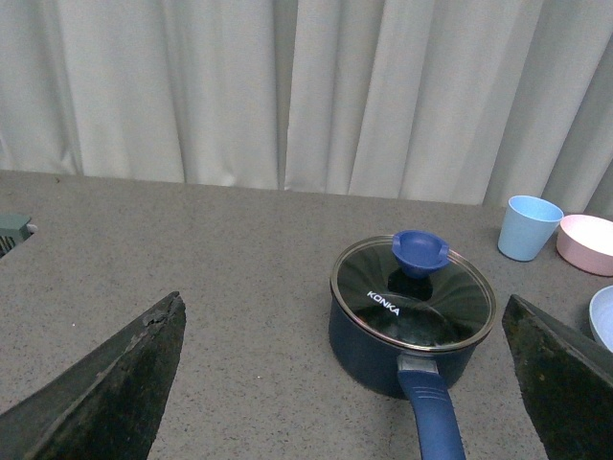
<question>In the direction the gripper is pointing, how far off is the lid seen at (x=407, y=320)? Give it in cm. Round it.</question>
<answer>About 19 cm.</answer>
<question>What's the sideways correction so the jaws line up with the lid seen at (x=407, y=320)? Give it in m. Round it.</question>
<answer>Right 0.08 m.</answer>
